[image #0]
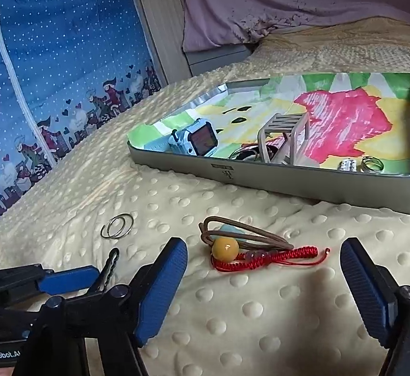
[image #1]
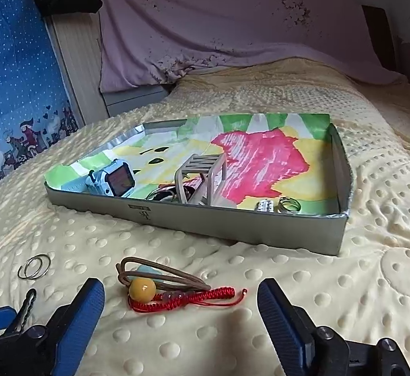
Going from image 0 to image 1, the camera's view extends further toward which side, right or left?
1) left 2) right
2)

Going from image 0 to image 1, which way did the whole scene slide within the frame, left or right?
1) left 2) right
1)

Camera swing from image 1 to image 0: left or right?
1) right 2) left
2)

